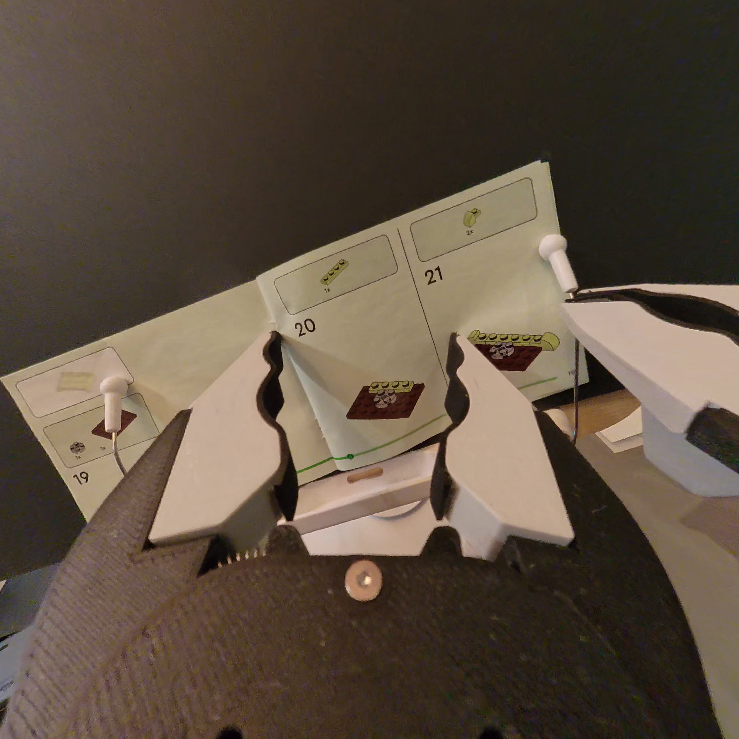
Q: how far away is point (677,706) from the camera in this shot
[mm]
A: Close to 41 millimeters.
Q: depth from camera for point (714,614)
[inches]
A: Somewhere near 7.4 inches.
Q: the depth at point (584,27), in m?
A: It's about 0.117 meters away.
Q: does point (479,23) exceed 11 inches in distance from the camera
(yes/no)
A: No.
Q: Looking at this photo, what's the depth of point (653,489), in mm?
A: 244 millimeters, roughly.
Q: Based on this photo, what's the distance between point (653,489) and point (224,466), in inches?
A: I get 12.5 inches.
